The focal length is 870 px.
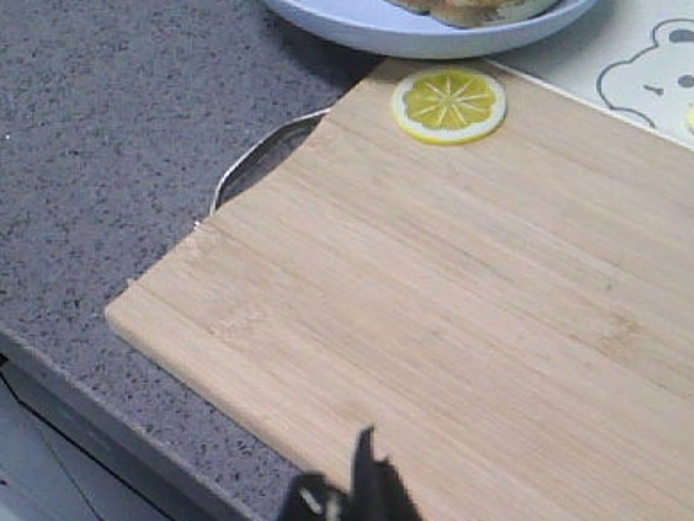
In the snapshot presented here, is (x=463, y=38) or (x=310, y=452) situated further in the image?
(x=463, y=38)

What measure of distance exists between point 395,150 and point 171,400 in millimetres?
166

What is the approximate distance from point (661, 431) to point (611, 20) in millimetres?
273

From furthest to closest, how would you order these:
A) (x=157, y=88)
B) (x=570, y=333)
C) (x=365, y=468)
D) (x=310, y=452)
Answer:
(x=157, y=88)
(x=570, y=333)
(x=310, y=452)
(x=365, y=468)

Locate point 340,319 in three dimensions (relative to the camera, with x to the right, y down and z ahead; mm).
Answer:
(-3, 25, 376)

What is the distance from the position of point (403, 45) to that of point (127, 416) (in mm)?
230

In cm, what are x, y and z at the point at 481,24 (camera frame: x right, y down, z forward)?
(7.1, -12.5, 47.5)

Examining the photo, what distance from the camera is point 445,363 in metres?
0.359

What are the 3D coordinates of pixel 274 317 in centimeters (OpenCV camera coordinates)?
(-3.1, 2.5, 37.8)

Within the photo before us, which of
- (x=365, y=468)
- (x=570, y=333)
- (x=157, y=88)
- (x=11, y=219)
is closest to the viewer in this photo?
(x=365, y=468)

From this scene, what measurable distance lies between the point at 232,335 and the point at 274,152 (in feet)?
0.399

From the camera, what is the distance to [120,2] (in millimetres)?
547

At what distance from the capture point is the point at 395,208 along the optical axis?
413 millimetres

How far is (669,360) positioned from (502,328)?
6.7 centimetres

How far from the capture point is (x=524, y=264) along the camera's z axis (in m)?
0.390

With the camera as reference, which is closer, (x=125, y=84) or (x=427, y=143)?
(x=427, y=143)

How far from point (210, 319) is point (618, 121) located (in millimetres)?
226

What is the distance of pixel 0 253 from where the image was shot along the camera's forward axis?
0.423 meters

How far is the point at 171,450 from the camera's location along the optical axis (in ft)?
1.157

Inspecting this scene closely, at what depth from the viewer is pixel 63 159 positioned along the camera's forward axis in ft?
1.515

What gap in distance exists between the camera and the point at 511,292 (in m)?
0.381

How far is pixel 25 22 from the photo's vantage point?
1.761ft

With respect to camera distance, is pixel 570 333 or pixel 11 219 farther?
pixel 11 219
